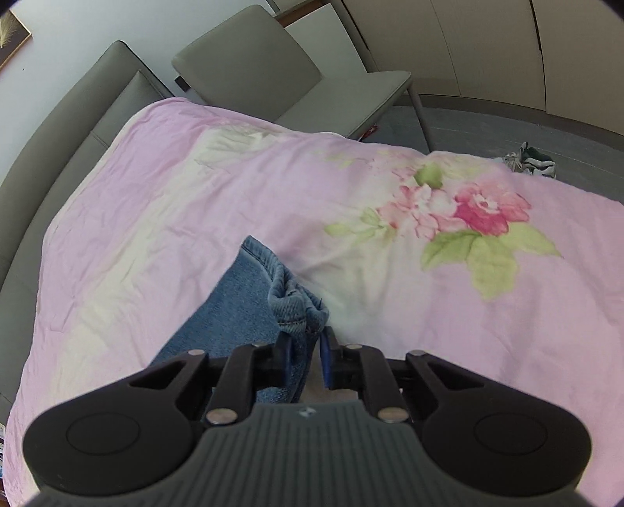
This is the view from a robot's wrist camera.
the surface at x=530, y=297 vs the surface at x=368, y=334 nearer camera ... The surface at x=530, y=297
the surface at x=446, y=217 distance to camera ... 22.0 cm
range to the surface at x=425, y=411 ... 6.3 cm
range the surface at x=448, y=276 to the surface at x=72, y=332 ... 75.1 cm
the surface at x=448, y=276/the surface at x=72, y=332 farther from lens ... The surface at x=72, y=332
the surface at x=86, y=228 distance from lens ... 61.1 cm
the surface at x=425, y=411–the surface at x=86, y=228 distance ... 85.9 cm
